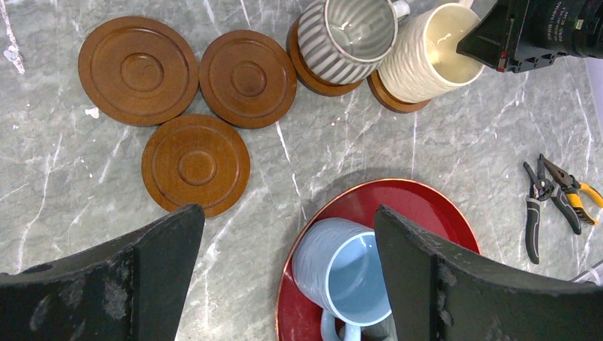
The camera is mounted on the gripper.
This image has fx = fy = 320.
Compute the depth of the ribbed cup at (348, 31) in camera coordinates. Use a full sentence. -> As far as I can tell, the ribbed cup at (348, 31) is 37.7 cm from the camera.
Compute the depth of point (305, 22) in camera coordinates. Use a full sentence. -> As far as I can tell, point (305, 22) is 33.6 cm from the camera.
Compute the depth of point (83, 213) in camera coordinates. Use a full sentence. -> As far as I can tell, point (83, 213) is 30.7 cm from the camera.
